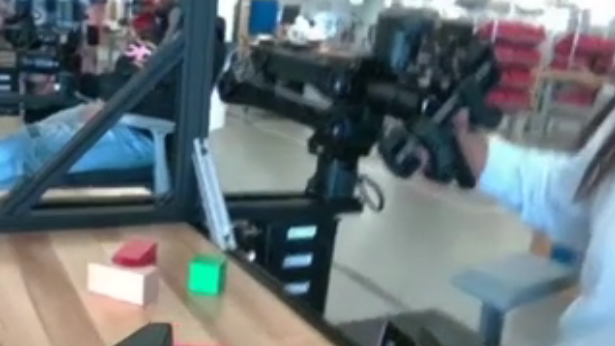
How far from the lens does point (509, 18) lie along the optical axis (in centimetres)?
387.6

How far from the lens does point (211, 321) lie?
54.8 cm

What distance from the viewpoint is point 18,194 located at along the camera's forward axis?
70.5 centimetres

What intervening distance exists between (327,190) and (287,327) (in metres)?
0.397

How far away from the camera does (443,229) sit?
3537 millimetres

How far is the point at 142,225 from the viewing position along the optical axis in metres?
0.782

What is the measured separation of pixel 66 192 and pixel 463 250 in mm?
2650

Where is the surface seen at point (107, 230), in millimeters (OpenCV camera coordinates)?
(-247, 71, 750)

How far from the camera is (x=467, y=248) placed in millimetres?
3242

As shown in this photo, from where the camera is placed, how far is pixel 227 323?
0.552 meters

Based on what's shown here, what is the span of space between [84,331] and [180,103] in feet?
1.203

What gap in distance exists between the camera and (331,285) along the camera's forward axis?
8.276ft

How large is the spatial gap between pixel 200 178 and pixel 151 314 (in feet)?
0.913

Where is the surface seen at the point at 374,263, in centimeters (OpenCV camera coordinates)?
(29.7, 41.8, 286.4)

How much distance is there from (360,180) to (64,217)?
0.441m

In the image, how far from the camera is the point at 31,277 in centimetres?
59.1

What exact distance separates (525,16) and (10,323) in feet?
12.537

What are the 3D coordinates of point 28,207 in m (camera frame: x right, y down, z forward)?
(-0.331, 0.040, 0.714)
